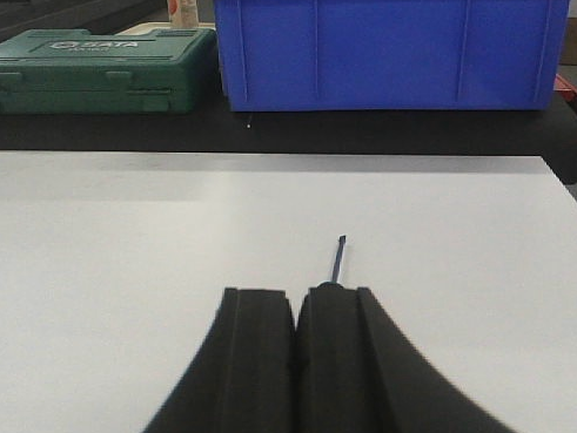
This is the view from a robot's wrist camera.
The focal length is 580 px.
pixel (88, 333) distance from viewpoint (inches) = 18.3
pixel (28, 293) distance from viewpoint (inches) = 20.3
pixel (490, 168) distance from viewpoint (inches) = 28.1
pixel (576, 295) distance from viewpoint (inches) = 19.0
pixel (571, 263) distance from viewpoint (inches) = 20.6
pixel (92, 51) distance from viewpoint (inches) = 34.1
